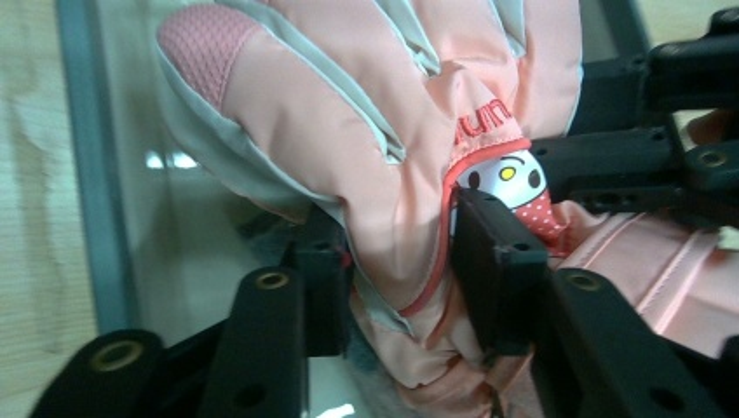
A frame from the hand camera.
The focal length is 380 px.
Is the glove at [384, 131] in excess of 18 cm from the lens?
No.
farther from camera: the spot at pixel [602, 183] or the spot at pixel [128, 168]?
The spot at pixel [128, 168].
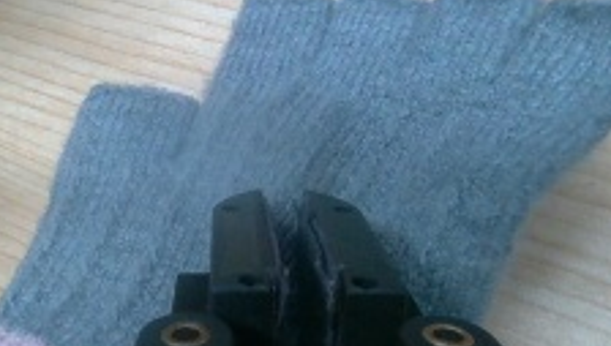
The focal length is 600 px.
Is the grey glove at [410, 148] in excess of 20 cm from the lens?
No.
farther from camera: the spot at pixel [293, 96] or the spot at pixel [241, 303]?
The spot at pixel [293, 96].
